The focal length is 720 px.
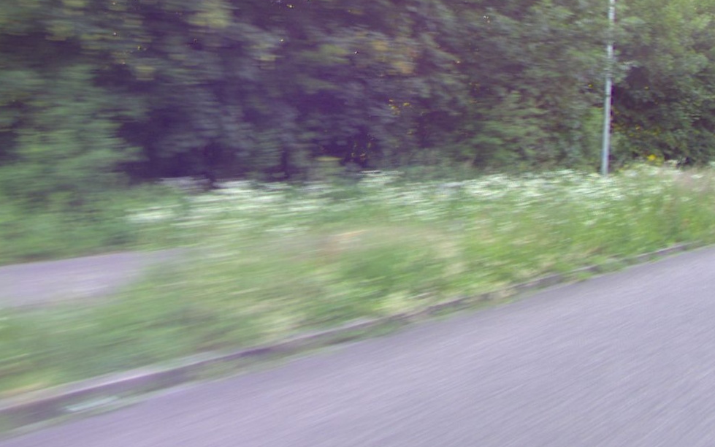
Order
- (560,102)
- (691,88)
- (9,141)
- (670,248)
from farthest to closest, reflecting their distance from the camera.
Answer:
1. (691,88)
2. (560,102)
3. (670,248)
4. (9,141)

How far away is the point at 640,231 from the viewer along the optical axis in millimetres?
12459

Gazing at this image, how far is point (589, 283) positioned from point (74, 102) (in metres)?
7.49

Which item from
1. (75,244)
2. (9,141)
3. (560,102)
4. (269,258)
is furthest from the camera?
(560,102)

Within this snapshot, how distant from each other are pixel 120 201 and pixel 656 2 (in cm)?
2550

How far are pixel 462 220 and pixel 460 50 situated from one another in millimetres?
9229

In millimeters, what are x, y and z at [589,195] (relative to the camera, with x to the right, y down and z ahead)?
(3244, -427, 11247)

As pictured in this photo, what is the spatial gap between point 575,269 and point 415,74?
27.3 ft

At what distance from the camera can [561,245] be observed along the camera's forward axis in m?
9.66

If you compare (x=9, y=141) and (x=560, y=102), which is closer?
(x=9, y=141)

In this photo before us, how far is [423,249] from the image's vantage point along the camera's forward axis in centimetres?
803

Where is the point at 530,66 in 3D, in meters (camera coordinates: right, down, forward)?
(4.30, -3.89, 19.30)

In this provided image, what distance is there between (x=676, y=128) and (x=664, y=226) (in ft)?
64.3

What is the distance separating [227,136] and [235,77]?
111cm

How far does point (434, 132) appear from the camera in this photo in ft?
62.7

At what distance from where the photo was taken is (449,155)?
18375mm

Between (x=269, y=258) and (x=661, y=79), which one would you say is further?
(x=661, y=79)

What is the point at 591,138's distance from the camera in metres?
24.6

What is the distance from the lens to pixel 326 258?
7141mm

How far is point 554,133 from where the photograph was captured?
24.1 m

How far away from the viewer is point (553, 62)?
63.7 feet

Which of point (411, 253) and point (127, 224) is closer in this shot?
point (411, 253)

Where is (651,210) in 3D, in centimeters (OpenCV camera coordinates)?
(465, -24, 1285)
